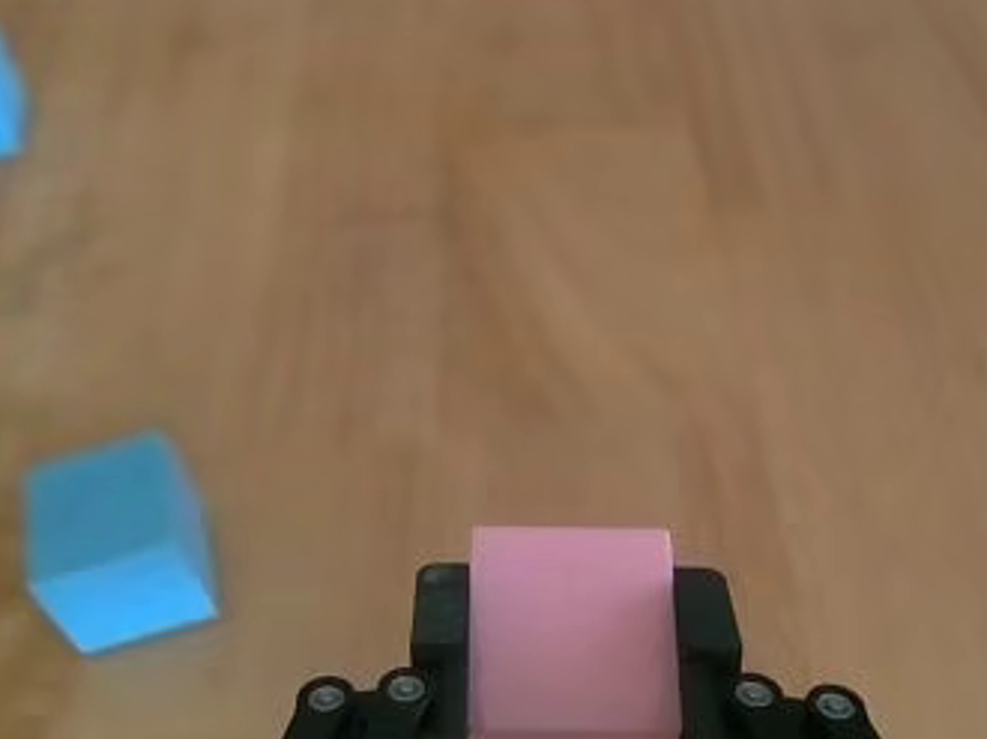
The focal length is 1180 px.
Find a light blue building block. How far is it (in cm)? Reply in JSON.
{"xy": [121, 537], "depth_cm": 23.7}
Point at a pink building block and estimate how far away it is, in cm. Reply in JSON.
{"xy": [569, 647], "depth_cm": 16.2}
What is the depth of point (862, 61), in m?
0.36
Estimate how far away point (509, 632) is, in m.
0.16
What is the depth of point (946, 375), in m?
0.28
